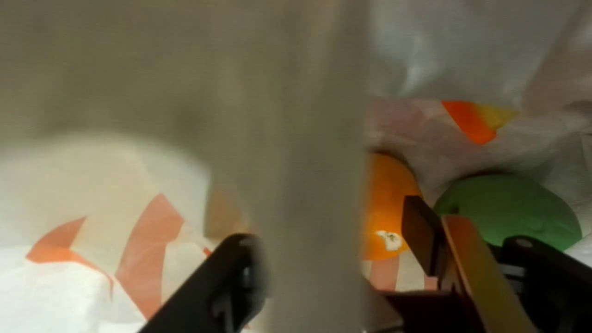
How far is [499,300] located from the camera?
8.3cm

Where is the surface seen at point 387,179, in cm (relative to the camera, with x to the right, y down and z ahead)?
(5.0, 0.7, 18.8)

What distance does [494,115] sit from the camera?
0.172 meters

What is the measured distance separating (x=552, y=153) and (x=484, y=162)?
36 millimetres

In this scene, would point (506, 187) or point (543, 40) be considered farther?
point (506, 187)

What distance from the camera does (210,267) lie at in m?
0.101

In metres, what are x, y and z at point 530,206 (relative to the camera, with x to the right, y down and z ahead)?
(0.124, 0.021, 0.182)

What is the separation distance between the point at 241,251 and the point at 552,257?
0.333 ft

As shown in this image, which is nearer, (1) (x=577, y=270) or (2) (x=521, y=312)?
(2) (x=521, y=312)

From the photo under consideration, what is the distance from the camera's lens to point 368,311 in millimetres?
76

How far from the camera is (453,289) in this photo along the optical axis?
111 mm

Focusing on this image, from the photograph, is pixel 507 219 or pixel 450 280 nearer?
pixel 450 280

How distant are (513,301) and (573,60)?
13.5cm

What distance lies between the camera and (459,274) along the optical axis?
10.5 centimetres

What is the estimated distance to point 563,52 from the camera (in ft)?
0.506

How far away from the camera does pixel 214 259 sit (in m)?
0.105

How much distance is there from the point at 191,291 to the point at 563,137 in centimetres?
21.0

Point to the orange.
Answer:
(391, 199)
